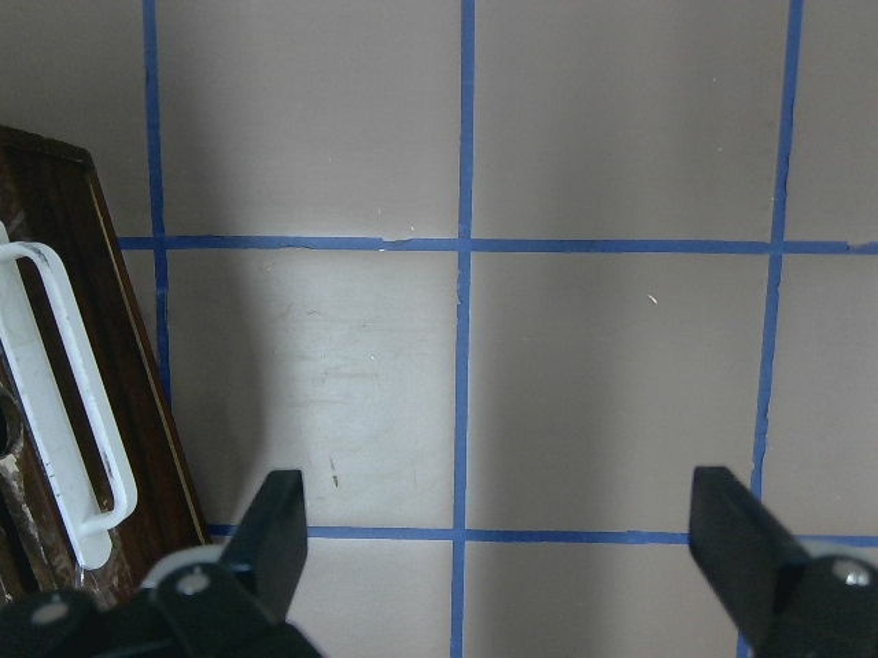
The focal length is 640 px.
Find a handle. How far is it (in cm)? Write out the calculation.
Location: (87, 524)
Edges: (12, 243), (108, 530)
Size in pixels = sqrt((108 - 12)^2 + (530 - 243)^2) = 303 px
Real size ≈ 15.9 cm
Depth = focal length * real size / size in pixels = 640 * 15.9 / 303 = 33.6 cm
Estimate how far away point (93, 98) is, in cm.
47.2
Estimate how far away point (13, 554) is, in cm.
31.2
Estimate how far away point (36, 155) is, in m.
0.415
